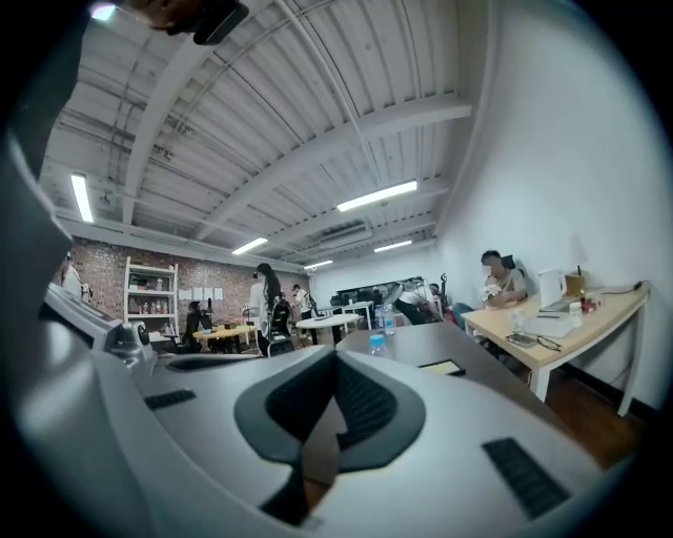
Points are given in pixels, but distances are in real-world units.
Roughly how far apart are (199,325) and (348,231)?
165.96 inches

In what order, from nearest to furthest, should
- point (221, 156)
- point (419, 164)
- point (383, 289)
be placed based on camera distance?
point (221, 156), point (419, 164), point (383, 289)

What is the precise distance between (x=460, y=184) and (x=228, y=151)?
379.6cm

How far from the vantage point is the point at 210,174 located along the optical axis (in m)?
1.86

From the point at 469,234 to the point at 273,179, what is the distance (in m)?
3.55

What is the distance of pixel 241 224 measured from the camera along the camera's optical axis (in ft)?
11.15

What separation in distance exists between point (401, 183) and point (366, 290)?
142.49 inches

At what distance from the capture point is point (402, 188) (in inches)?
80.95

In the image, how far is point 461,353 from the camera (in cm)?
50.9

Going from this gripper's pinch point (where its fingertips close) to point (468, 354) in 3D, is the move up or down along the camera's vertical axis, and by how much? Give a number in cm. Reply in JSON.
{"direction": "down", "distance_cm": 29.8}

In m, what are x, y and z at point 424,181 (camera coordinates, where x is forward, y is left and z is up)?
(2.811, -1.804, 1.787)

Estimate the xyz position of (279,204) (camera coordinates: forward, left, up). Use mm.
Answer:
(2999, 1181, 1284)

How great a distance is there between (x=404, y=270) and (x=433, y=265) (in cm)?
94.7

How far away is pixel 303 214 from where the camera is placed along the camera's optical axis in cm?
353.5

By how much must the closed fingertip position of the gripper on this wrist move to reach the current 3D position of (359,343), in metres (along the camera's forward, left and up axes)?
(0.902, -0.155, -0.462)

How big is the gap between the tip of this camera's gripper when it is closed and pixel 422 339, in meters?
0.94

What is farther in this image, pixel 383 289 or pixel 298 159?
pixel 383 289

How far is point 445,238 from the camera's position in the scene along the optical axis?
3997 mm

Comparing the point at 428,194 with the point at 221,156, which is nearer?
the point at 221,156

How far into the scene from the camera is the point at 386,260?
4921 mm

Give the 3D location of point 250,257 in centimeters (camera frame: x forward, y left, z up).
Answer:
(463.8, 272.7, 29.5)

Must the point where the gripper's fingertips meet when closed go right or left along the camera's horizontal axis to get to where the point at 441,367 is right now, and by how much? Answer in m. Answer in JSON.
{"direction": "right", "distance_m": 0.378}

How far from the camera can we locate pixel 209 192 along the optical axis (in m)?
2.20

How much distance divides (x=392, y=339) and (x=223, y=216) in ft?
10.39

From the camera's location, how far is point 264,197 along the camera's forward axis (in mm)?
2688

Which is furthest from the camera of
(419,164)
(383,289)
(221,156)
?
(383,289)

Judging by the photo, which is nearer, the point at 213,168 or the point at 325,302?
the point at 213,168
